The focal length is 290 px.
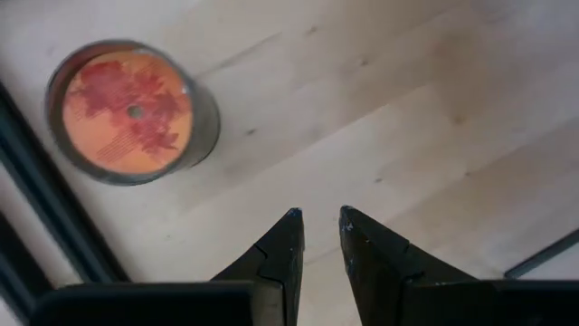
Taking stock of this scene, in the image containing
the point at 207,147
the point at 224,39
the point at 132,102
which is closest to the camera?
the point at 132,102

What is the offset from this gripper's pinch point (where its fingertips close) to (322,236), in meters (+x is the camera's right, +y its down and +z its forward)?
(0.018, 0.045, 0.156)

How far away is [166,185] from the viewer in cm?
24.9

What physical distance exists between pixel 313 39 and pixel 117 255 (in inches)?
9.89

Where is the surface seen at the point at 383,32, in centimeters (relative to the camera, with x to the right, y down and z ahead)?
(7.9, -11.6, 25.3)

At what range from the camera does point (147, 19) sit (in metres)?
0.233

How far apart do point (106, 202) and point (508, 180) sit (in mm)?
368

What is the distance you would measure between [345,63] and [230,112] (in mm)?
107

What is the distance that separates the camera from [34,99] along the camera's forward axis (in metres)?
0.234

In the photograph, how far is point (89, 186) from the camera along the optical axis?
0.245 m

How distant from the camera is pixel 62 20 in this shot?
0.230 metres

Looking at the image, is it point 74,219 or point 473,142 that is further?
point 473,142

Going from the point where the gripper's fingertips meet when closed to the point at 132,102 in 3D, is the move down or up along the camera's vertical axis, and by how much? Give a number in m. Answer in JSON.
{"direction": "up", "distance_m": 0.054}

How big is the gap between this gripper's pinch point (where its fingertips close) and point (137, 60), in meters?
0.132

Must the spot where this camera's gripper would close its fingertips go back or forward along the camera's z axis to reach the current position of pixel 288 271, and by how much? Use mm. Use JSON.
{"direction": "back", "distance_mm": 47}

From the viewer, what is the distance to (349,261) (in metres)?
0.092

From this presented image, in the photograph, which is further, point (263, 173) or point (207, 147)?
point (263, 173)

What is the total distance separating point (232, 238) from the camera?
25.9 centimetres

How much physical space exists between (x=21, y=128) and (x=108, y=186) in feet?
0.255

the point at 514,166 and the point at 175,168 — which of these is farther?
the point at 514,166

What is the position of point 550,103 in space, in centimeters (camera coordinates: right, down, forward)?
(24.3, -5.9, 27.2)

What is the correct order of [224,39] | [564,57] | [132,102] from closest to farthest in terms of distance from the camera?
[132,102], [224,39], [564,57]

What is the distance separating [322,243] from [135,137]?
17.7 centimetres

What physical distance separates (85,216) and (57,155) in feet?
0.183

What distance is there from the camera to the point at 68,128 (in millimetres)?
163

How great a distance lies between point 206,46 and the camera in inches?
9.42

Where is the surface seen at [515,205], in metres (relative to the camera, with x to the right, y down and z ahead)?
(0.217, 0.038, 0.282)
